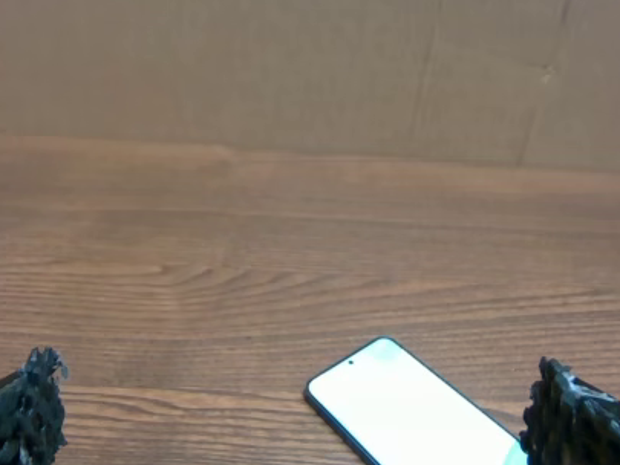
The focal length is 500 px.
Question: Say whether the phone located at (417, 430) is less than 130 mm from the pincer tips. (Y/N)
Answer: N.

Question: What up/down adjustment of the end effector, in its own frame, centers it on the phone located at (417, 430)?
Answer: Down 157 mm.

